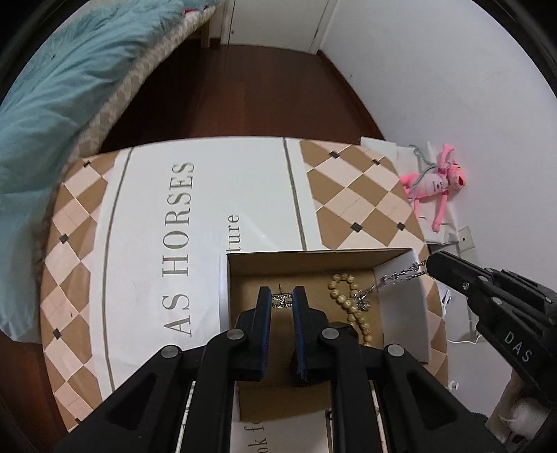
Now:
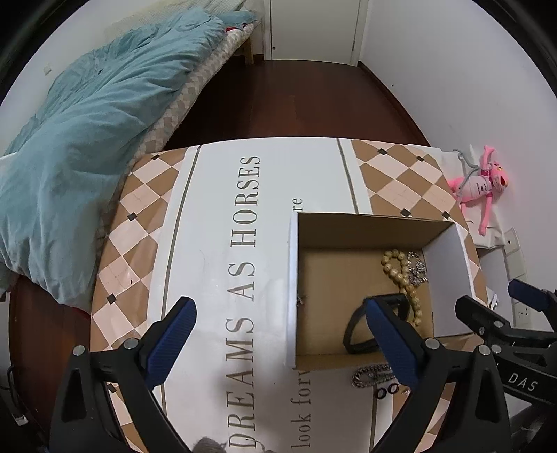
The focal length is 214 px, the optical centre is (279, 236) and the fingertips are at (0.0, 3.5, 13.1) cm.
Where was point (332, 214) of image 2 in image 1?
[266, 253]
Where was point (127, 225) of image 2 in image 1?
[60, 249]
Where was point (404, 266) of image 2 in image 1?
[354, 290]
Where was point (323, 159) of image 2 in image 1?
[266, 166]
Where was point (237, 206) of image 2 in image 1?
[168, 227]
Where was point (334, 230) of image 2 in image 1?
[272, 263]
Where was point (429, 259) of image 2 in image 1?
[381, 281]
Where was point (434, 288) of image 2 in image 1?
[384, 311]
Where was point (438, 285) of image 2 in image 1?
[389, 308]
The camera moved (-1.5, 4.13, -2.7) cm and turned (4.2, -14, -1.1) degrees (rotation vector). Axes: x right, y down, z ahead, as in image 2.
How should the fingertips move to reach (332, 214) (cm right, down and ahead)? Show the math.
Same point in image 1: (266, 253)
Lens distortion: small
Without the rotation = (266, 253) rotated by (-4.2, 14, 1.1) degrees = (318, 270)
Disparity in y = 270 - 214 = 56 px
Pixels from centre = 270 - 236 = 34 px
Depth = (focal length * move down - pixels from centre * move ahead) / disparity = (214 * 4.13 - 34 * (-2.7)) / 56 = (883.82 - (-91.8)) / 56 = 975.62 / 56 = 17.4 cm
Right of the camera = (x - centre x) * depth / focal length = (332 - 279) * 17.4 / 214 = 4.3 cm
Down from the camera = (y - centre y) * depth / focal length = (214 - 236) * 17.4 / 214 = -1.8 cm
From the fingertips = (right, down, depth) - fingertips = (4.3, -1.8, 17.4) - (0.0, 3.5, 13.1) = (4.3, -5.3, 4.3) cm
Would closing now pinch that exact spot? no
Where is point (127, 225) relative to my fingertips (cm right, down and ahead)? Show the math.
Same point in image 1: (60, 249)
Lens distortion: too large to triangulate
Depth: about 25.0 cm
Right of the camera: about -21.8 cm
Down from the camera: about -1.5 cm
From the fingertips = (right, down, depth) - fingertips = (-21.8, -1.5, 25.0) - (0.0, 3.5, 13.1) = (-21.8, -5.0, 11.9) cm
Would closing now pinch that exact spot? no
